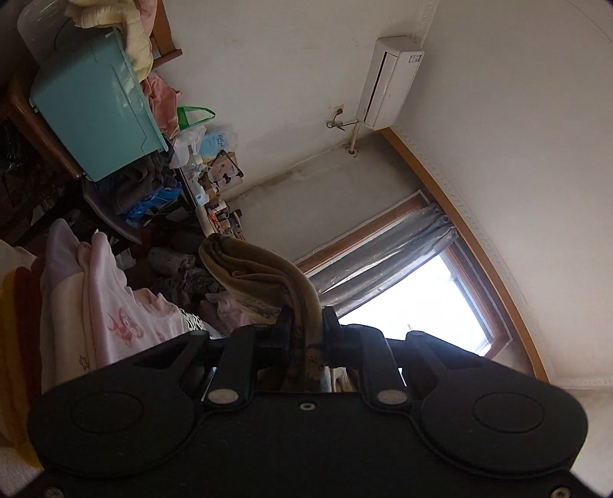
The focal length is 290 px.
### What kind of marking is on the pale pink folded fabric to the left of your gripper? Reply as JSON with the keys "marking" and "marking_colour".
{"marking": "floral-looking print", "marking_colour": "darker pink"}

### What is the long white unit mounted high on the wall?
An air conditioner

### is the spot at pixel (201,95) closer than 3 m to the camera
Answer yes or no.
yes

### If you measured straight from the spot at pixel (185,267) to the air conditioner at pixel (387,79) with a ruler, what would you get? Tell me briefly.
~1.77 m

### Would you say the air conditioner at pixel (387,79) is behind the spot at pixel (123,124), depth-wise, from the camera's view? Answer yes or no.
yes

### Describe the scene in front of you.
You're in a dim, cluttered room that looks tilted in your view, with a bright curtained window and an air conditioner on the pale wall. Folded fabrics are stacked to the left of your black gripper, and a patterned, brownish cloth rises between its jaws. Behind them are a teal container and a jumble of clothes, bags and other belongings.

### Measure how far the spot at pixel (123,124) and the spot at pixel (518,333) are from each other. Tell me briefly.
Looks like 2.72 m.

